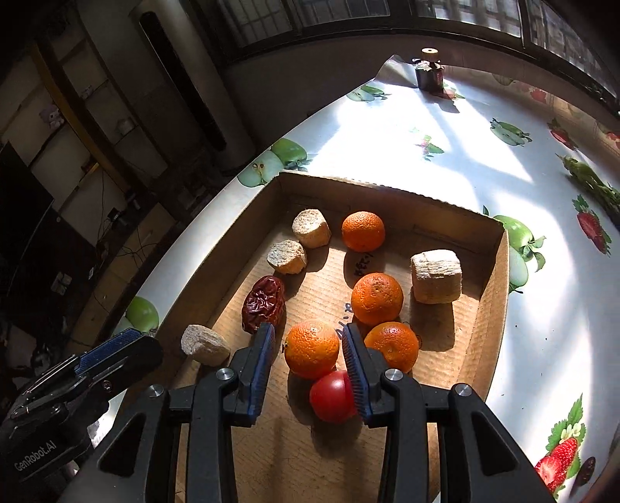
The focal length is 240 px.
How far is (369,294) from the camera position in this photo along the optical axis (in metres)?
0.137

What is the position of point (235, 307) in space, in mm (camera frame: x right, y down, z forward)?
(-60, 33, 191)

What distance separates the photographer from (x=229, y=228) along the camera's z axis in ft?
0.628

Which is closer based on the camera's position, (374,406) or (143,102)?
(374,406)

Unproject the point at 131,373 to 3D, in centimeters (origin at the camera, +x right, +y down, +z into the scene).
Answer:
(-8.6, 5.2, 8.5)

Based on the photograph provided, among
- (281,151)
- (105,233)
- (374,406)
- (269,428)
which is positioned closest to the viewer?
(374,406)

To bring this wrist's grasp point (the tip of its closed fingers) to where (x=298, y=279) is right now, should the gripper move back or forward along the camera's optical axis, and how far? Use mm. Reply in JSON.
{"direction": "forward", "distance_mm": 57}

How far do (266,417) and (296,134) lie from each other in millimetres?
313

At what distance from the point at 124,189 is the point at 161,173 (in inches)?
12.33

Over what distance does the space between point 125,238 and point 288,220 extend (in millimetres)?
1547

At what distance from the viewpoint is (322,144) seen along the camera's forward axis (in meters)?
0.284

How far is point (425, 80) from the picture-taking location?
316 mm

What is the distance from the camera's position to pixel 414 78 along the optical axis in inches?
13.85

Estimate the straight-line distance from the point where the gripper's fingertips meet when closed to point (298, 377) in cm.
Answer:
4.0

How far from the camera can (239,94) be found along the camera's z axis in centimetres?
144.5

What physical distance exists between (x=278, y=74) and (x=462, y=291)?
164.9 centimetres

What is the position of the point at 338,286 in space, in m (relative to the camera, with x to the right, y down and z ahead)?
(0.023, 0.014, 0.173)

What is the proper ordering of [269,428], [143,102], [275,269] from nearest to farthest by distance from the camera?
[269,428] < [275,269] < [143,102]

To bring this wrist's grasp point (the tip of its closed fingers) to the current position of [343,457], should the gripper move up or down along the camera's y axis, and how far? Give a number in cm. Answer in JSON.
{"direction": "down", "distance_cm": 8.0}

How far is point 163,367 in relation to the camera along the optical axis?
0.161m

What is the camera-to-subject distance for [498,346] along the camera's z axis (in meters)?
0.089

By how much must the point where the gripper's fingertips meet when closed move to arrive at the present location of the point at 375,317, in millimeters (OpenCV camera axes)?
(39, -7, 4)

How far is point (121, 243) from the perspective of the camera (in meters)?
1.210

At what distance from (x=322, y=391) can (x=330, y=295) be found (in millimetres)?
74

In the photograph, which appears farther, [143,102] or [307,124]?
[143,102]

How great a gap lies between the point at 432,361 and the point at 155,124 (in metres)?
1.922
